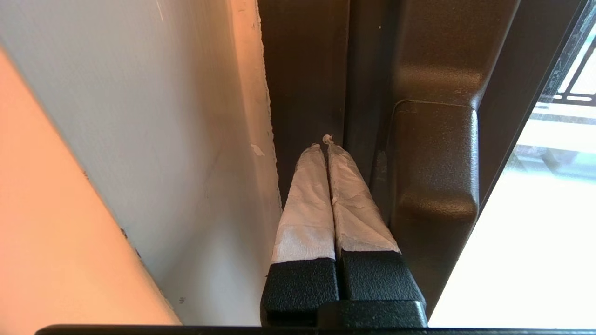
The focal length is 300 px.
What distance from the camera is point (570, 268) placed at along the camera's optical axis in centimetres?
113.4

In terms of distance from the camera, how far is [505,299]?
42.33 inches

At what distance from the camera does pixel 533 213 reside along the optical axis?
4.367 feet

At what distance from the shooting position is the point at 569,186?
141.9 centimetres

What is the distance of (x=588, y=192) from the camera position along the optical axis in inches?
54.57

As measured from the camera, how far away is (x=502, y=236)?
1263 mm

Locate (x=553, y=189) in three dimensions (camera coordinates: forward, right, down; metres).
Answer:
(1.414, 1.218, 0.084)

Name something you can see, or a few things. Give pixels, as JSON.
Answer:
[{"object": "bar handle", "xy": [432, 162]}]

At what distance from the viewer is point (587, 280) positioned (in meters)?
1.096

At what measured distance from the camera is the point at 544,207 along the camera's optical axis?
1.352 meters
